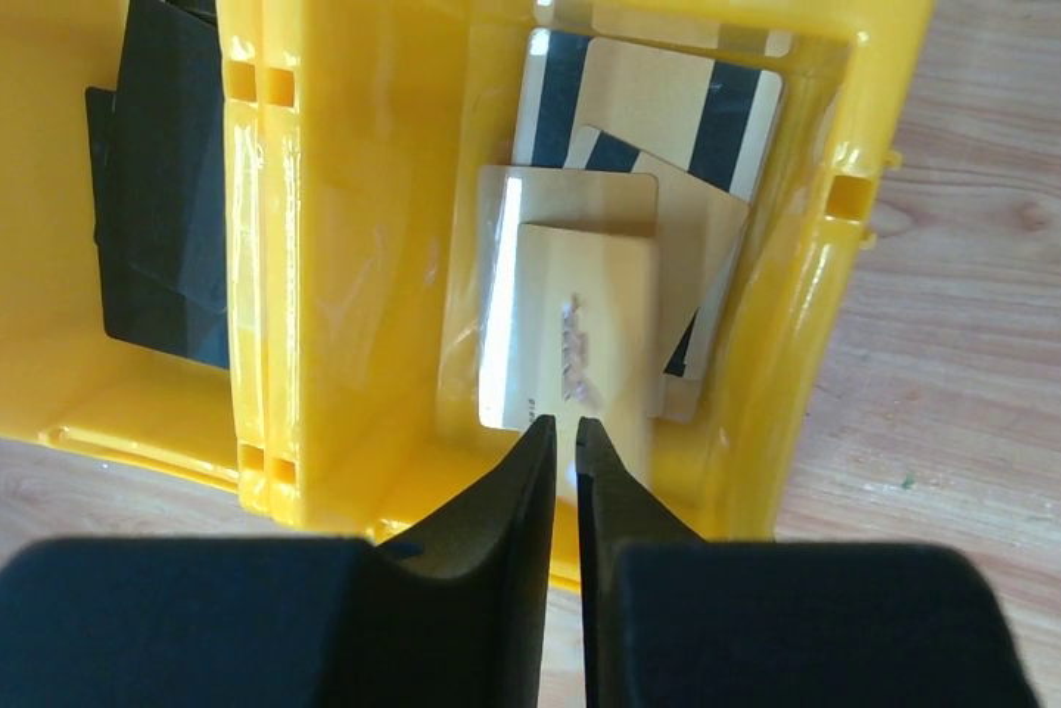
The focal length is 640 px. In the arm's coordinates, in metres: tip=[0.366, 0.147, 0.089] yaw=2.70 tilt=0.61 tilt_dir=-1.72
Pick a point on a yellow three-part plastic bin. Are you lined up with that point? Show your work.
Yellow three-part plastic bin: at (372, 84)
Going straight down, the gripper lands at: (602, 378)
Offset right in the picture ~ -0.047 m
Offset up in the picture ~ 0.078 m
Picture right, in the arm's axes = (cos(yaw), sin(yaw)) = (cos(2.70), sin(2.70)) = (-0.904, 0.427)
Picture up, in the arm's axes = (-sin(yaw), cos(yaw)) = (-0.427, -0.904)
Move = offset right * picture right + offset up * picture up = -0.047 * (-0.904, 0.427) + 0.078 * (-0.427, -0.904) = (0.009, -0.091) m
New position = tip + move = (0.366, 0.147) + (0.009, -0.091) = (0.375, 0.056) m
Length of the move = sqrt(0.009**2 + (-0.091)**2) = 0.091 m
Lined up (within 0.02 m)? 0.091 >= 0.02, so no
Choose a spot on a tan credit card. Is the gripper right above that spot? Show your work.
Tan credit card: at (566, 368)
Going straight down, the gripper lands at: (602, 378)
Offset right in the picture ~ -0.011 m
Offset up in the picture ~ 0.002 m
Picture right, in the arm's axes = (cos(yaw), sin(yaw)) = (cos(2.70), sin(2.70)) = (-0.904, 0.427)
Picture up, in the arm's axes = (-sin(yaw), cos(yaw)) = (-0.427, -0.904)
Move = offset right * picture right + offset up * picture up = -0.011 * (-0.904, 0.427) + 0.002 * (-0.427, -0.904) = (0.009, -0.007) m
New position = tip + move = (0.366, 0.147) + (0.009, -0.007) = (0.375, 0.140) m
Length of the move = sqrt(0.009**2 + (-0.007)**2) = 0.011 m
Lined up (within 0.02 m)? 0.011 < 0.02, so yes
